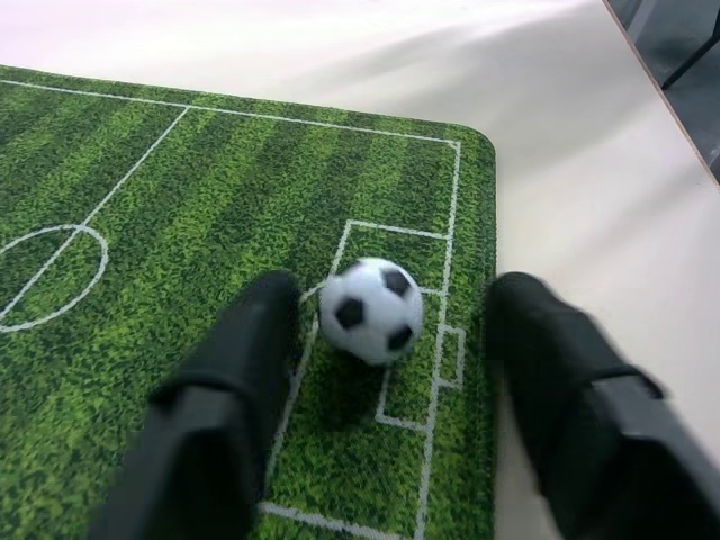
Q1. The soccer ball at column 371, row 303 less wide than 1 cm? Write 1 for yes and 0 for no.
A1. 0

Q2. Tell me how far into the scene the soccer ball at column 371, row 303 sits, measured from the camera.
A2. About 4 in.

